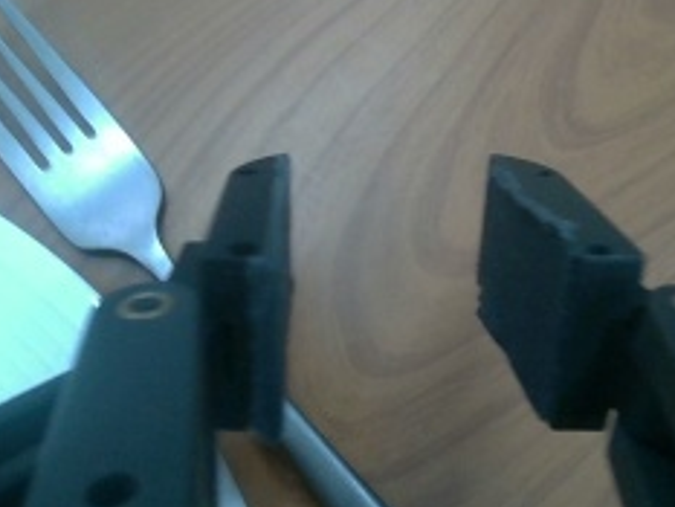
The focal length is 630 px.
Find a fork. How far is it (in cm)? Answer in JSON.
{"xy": [88, 178], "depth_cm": 13.3}
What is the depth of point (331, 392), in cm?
13.2
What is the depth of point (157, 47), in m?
0.14
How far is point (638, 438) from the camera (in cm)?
7.9
